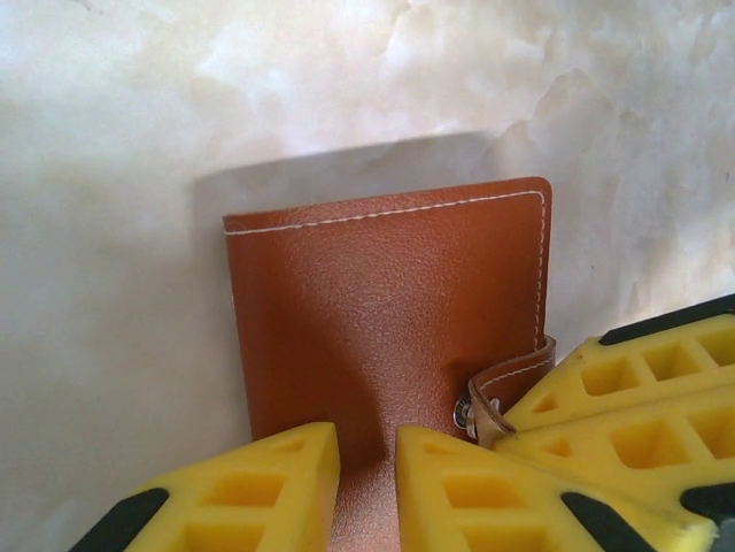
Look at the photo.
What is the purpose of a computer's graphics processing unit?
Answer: A graphics processing unit performs many calculations in parallel, chiefly to render images and video.
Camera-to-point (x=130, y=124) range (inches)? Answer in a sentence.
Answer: It's 3in away.
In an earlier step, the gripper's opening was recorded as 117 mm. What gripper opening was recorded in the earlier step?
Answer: The recorded gripper opening was 117 mm.
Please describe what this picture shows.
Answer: The picture shows a brown, leather-like wallet with pale stitching lying on a light marbled surface, with yellow and black gripper fingers near its lower edge.
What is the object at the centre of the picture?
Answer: It appears to be a wallet or card holder with a snap strap.
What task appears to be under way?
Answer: Handling a wallet with grippers.
